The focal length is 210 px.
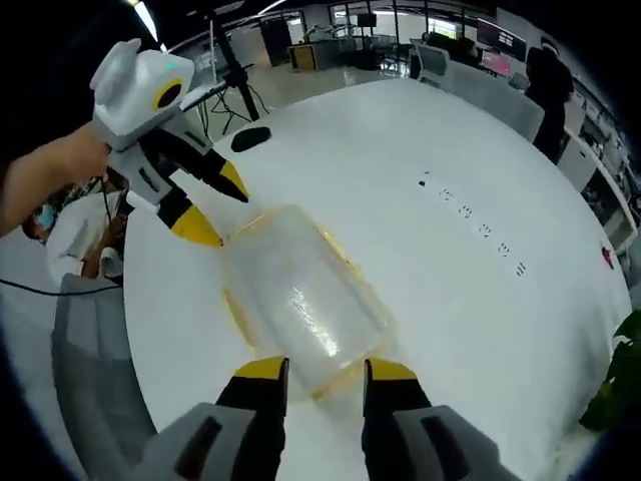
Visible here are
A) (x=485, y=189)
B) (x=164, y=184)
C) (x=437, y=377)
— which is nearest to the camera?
(x=164, y=184)

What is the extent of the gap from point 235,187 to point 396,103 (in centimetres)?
55.5

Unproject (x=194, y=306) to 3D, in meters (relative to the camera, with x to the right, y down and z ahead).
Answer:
(-0.185, 0.074, 0.262)

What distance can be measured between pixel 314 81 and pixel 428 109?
323.6 centimetres

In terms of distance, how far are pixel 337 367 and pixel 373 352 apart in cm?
4.2

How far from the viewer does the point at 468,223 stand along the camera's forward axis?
0.26 metres

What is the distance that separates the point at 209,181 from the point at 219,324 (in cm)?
17.7

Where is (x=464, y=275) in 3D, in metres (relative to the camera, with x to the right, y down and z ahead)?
(0.183, 0.025, 0.226)

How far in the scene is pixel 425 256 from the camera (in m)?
0.25

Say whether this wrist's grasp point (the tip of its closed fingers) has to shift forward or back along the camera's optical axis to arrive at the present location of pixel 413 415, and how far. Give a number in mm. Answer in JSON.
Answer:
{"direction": "back", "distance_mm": 76}

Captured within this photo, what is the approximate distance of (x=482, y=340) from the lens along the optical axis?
7.24 inches

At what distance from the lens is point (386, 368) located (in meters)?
0.09

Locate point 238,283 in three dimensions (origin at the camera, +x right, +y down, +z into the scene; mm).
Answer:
(-112, 37, 269)

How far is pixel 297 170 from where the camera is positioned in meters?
0.36

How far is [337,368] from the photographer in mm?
203

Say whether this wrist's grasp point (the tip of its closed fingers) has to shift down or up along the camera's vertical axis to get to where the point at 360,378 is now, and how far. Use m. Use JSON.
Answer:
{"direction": "down", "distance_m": 0.075}

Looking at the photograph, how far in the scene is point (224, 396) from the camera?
6.4 cm

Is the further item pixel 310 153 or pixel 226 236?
pixel 310 153

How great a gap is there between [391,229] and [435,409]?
0.801ft

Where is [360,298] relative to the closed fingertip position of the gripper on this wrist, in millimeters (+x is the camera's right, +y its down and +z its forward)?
(33, -6, 109)

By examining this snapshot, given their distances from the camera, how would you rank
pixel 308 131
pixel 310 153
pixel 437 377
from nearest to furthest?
pixel 437 377
pixel 310 153
pixel 308 131

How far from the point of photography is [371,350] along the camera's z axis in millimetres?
207

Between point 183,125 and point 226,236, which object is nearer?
point 183,125

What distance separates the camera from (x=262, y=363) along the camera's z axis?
9.4 cm

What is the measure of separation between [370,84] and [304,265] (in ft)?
2.46

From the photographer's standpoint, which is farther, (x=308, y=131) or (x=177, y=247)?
(x=308, y=131)

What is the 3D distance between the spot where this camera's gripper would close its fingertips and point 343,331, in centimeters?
9.9
